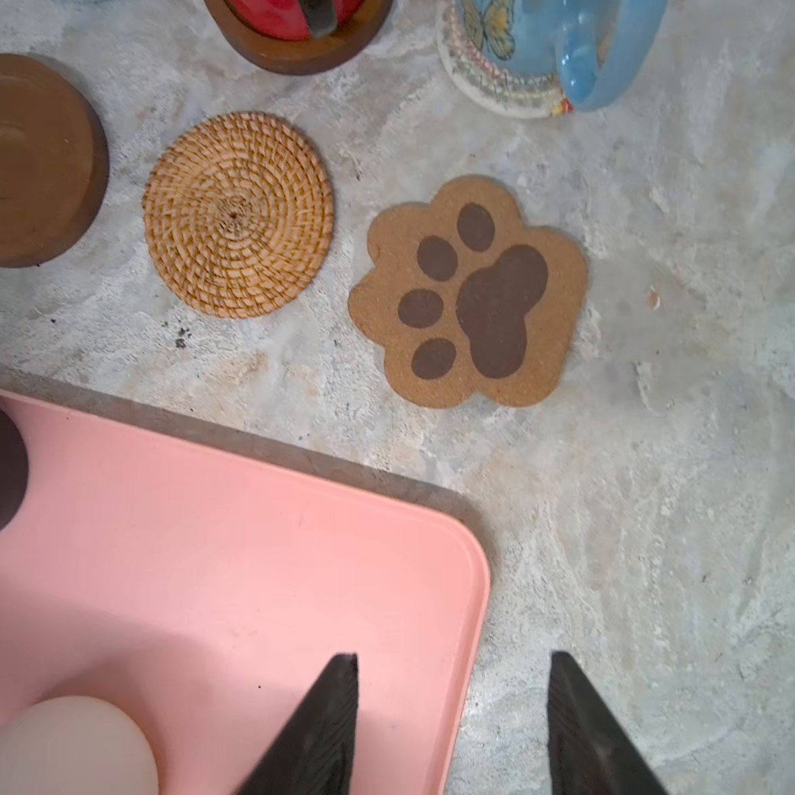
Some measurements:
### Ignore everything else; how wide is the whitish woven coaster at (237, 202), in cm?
about 10.6 cm

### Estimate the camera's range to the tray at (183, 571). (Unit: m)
about 0.252 m

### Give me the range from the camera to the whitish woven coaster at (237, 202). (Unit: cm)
about 25.2 cm

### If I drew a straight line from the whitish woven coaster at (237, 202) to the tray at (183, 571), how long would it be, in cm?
about 19.3 cm

